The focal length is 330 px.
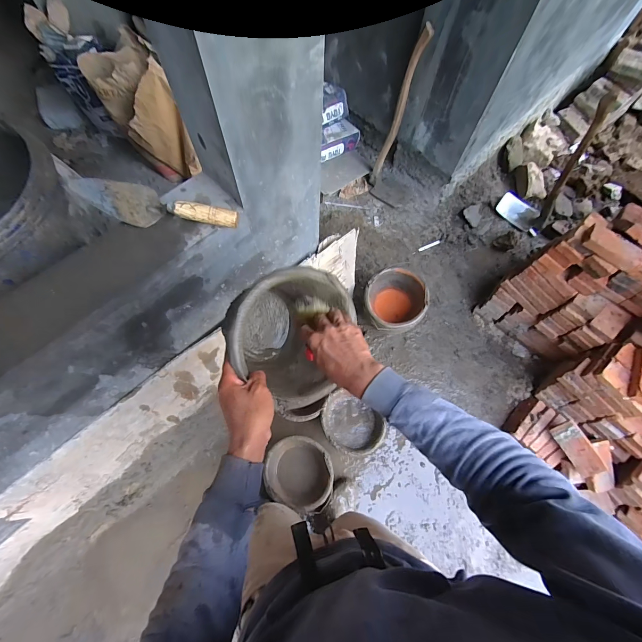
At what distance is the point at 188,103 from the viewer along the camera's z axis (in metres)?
0.546

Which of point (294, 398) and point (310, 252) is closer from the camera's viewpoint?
point (294, 398)

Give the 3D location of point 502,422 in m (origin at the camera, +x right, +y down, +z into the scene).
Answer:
(0.812, 0.457, 1.464)

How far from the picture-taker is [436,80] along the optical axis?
55.04 inches

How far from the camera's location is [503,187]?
6.626ft

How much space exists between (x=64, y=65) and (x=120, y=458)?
204.5 centimetres

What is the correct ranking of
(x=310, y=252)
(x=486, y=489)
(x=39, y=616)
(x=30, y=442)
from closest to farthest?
1. (x=486, y=489)
2. (x=30, y=442)
3. (x=310, y=252)
4. (x=39, y=616)

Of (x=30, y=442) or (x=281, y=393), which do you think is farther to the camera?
(x=30, y=442)

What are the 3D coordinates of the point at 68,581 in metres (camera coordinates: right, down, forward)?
(-0.954, 0.982, 1.235)

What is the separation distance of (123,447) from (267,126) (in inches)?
39.64

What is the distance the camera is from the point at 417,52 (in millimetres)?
1327

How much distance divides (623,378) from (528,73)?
1.285m

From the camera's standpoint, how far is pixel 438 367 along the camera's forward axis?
59.04 inches

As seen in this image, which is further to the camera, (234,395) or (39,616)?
(39,616)

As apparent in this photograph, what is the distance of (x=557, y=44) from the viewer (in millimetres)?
1411

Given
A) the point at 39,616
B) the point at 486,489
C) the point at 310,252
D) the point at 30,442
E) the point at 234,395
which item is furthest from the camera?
the point at 39,616

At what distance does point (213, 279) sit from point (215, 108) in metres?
0.375

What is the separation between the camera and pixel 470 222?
5.967 ft

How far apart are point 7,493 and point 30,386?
0.398 metres

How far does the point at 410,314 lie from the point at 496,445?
3.494ft

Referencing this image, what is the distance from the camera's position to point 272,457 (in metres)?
1.246

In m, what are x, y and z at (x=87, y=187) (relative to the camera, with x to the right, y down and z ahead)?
(-0.443, -0.253, 0.619)

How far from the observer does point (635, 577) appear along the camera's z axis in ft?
0.772
